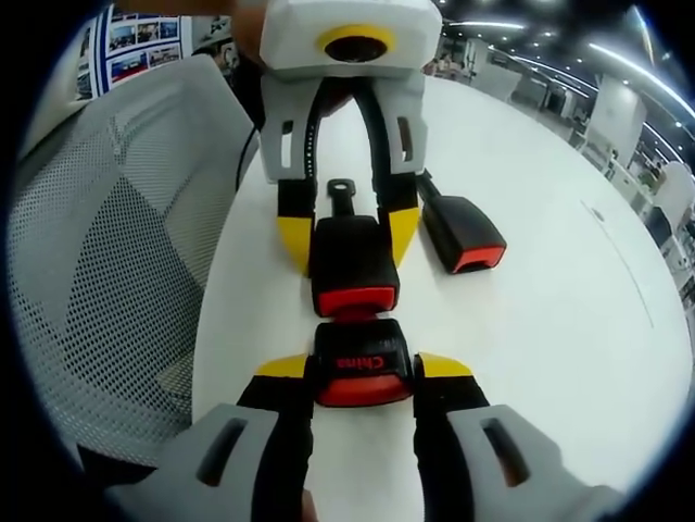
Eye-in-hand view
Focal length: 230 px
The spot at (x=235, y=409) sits 2 in from the camera.
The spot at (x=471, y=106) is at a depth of 21 in.
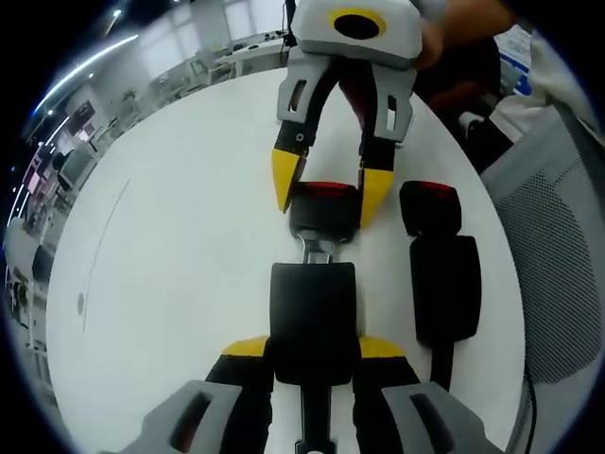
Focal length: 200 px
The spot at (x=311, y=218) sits 6 in from the camera.
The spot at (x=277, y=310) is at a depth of 4 in.
